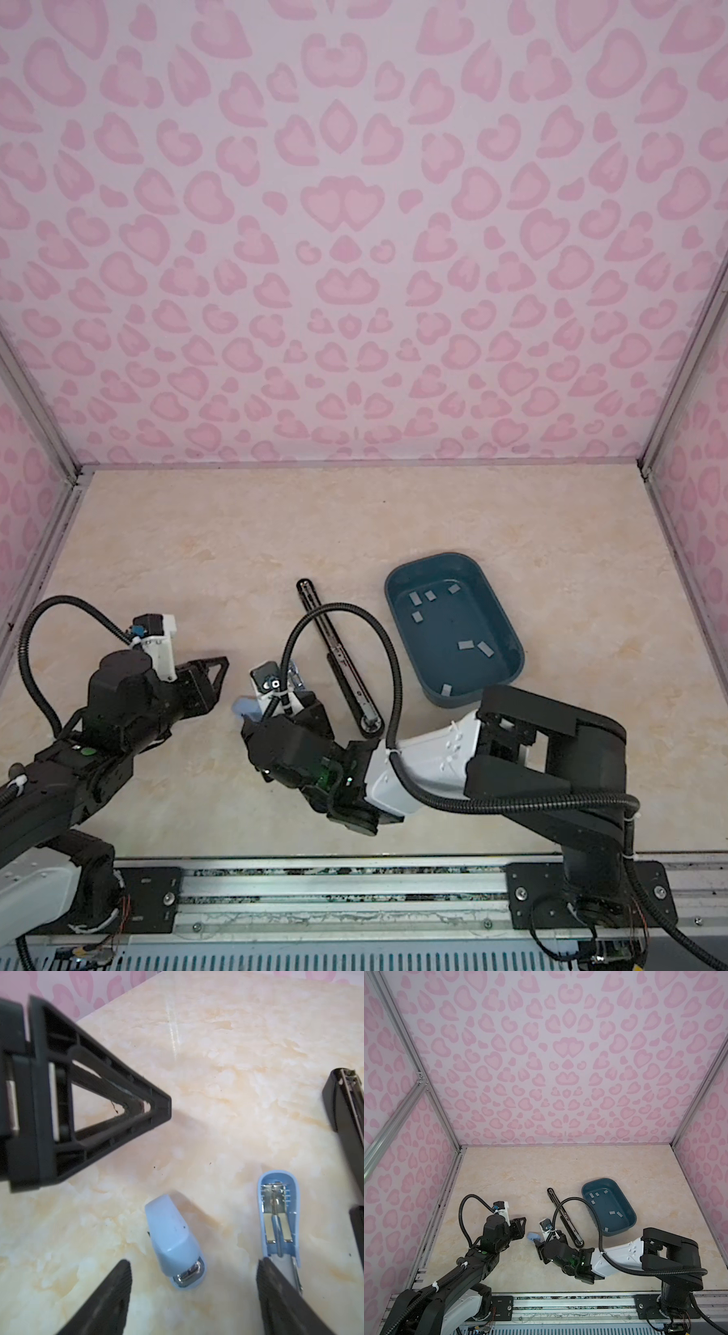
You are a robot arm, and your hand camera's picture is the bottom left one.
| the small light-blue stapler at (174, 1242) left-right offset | Left by 0.9 centimeters. |
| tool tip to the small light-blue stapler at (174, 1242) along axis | 2.0 centimeters. |
